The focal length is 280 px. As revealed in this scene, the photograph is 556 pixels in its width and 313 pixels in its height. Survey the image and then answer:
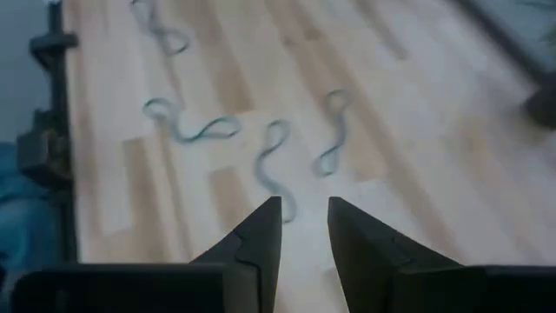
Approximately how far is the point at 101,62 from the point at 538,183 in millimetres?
640

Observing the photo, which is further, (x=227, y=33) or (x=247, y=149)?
(x=227, y=33)

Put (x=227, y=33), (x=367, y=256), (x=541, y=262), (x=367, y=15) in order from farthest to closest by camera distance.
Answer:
1. (x=367, y=15)
2. (x=227, y=33)
3. (x=541, y=262)
4. (x=367, y=256)

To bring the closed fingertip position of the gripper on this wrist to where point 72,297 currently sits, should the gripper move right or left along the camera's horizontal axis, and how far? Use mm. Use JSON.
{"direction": "left", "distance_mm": 38}

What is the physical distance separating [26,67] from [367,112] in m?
0.48

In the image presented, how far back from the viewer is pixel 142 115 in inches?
14.58

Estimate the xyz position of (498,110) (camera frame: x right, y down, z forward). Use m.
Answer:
(0.347, -0.076, 0.446)

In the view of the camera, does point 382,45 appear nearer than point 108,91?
No

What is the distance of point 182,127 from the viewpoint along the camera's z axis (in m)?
0.37

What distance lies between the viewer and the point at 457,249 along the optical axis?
33.2cm

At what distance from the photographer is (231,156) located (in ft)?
1.17

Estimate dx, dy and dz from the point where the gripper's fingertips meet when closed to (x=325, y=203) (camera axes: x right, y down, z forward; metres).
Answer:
(0.044, 0.036, 0.232)

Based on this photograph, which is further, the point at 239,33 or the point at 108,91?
the point at 239,33

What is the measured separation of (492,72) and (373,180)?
1.085 ft

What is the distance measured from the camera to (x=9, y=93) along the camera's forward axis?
0.36 metres

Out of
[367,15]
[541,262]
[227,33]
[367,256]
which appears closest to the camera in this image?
[367,256]

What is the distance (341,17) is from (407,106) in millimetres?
212

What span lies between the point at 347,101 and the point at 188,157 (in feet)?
0.78

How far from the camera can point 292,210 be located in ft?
1.09

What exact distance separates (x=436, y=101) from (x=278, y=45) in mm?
266

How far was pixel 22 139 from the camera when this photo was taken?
0.915 feet

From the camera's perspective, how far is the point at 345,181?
1.175 ft

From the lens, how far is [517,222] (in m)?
0.36

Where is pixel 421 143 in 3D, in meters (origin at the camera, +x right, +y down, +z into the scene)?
(0.201, -0.021, 0.399)

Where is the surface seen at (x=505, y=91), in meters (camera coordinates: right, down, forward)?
(0.377, -0.112, 0.469)

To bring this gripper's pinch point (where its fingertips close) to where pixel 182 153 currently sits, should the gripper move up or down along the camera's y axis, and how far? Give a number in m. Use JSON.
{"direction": "up", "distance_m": 0.025}

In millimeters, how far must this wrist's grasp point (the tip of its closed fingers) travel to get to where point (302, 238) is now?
222
